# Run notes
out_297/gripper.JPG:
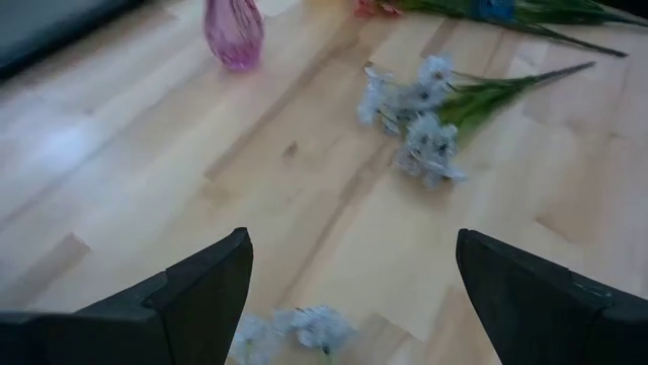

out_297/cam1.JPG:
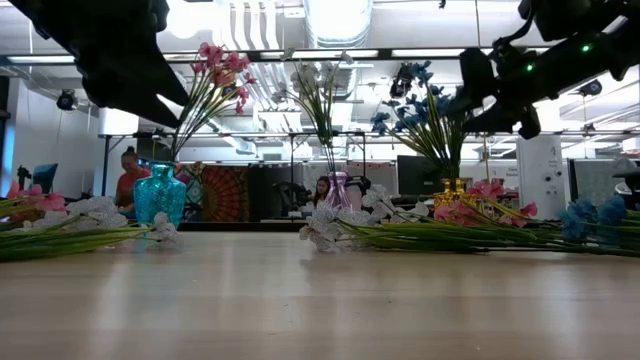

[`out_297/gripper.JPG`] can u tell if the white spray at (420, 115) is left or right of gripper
Right.
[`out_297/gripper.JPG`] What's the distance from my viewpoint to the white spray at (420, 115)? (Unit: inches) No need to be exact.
12 inches.
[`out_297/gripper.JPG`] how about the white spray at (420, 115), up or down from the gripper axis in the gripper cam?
Up.
